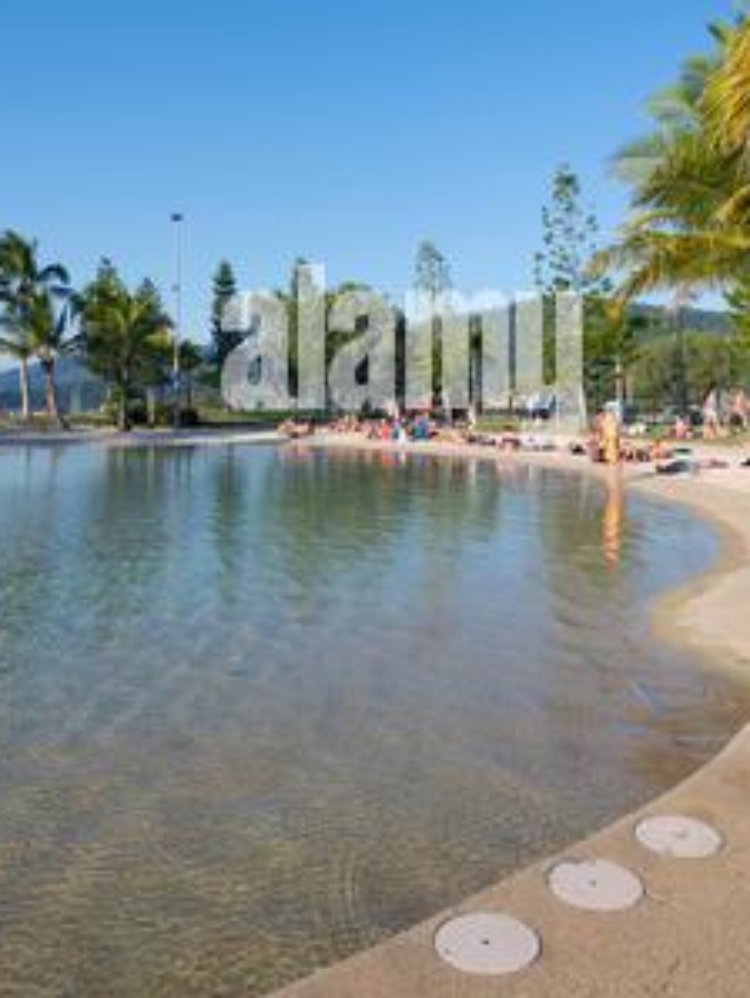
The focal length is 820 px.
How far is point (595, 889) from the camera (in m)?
2.992
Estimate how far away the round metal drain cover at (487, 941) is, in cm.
264.6
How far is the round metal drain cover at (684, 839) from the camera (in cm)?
335.5
